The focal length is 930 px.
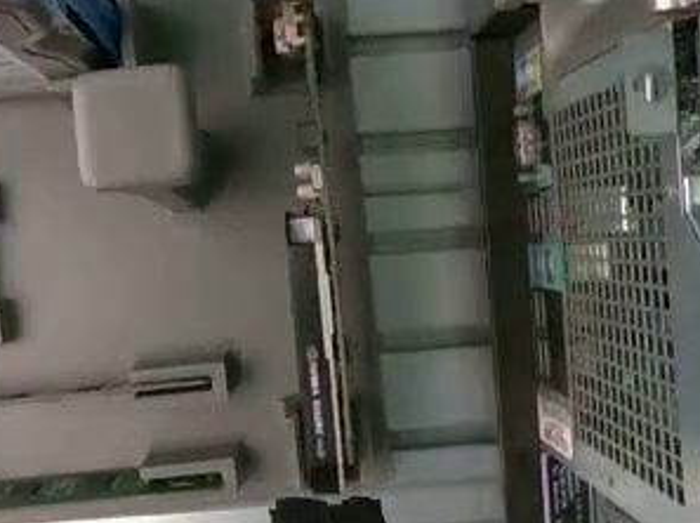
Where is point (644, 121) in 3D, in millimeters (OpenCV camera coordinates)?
(69, -33, 224)

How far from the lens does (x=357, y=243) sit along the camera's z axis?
1.209ft

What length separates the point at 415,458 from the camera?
14.82 inches

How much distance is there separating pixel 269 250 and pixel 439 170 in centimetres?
7.6

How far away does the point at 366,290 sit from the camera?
14.65 inches

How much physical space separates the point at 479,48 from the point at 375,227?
80 mm

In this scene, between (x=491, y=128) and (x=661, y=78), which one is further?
(x=491, y=128)

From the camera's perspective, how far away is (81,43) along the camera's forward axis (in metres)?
0.289

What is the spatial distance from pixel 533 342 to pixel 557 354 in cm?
2.6

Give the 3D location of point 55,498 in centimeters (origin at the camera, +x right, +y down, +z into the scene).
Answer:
(-11.0, 8.8, 33.8)

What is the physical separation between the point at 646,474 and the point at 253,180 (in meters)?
0.178

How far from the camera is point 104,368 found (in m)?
0.355

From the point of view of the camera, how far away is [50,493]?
0.342 m

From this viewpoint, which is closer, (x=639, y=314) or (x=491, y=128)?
(x=639, y=314)

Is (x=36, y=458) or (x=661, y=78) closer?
(x=661, y=78)

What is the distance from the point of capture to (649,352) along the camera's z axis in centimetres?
25.3

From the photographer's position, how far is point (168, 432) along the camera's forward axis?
14.07 inches

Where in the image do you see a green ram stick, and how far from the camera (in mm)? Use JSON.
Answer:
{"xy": [62, 488], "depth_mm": 341}
